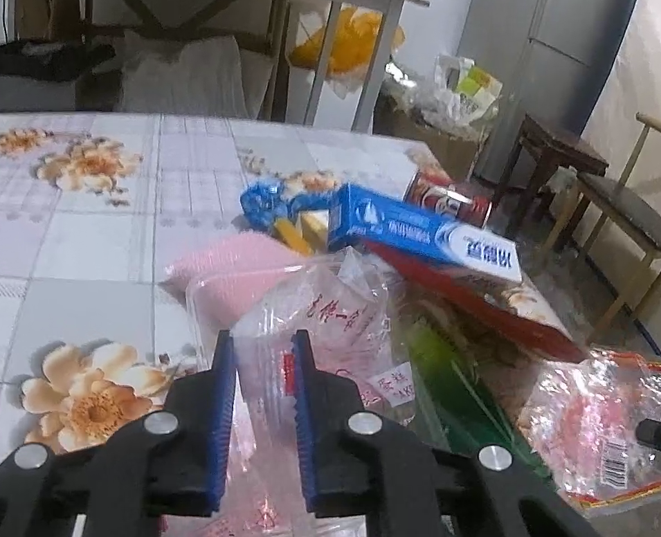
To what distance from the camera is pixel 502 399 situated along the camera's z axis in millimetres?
297

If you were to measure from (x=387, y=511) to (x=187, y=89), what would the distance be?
132.3cm

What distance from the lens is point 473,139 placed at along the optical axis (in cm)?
155.8

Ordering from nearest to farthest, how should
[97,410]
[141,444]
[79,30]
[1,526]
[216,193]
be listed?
[1,526] → [141,444] → [97,410] → [216,193] → [79,30]

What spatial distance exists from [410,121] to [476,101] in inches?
18.78

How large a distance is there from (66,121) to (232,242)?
1.206 ft

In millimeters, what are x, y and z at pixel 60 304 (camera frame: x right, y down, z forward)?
(-188, 29, 255)

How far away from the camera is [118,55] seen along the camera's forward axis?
1046 millimetres

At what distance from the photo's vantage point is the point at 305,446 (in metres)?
0.080

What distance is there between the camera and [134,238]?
0.335 meters

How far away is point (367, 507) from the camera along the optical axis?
0.066 meters

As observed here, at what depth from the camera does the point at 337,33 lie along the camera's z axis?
5.262 ft

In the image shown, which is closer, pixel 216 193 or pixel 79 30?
pixel 216 193

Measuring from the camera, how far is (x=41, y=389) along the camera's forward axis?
203 millimetres

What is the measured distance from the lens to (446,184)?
1.423 ft

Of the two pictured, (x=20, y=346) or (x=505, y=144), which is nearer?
(x=20, y=346)

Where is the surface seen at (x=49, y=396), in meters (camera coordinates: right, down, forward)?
(-0.161, 0.079, 0.202)

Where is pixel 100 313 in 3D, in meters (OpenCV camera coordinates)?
(-0.158, 0.034, 0.262)

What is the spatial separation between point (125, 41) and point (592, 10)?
1986 mm

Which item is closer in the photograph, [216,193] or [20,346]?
[20,346]

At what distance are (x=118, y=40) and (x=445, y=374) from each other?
1383 millimetres

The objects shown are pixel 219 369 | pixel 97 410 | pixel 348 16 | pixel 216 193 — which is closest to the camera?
pixel 219 369

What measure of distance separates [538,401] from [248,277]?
0.242m
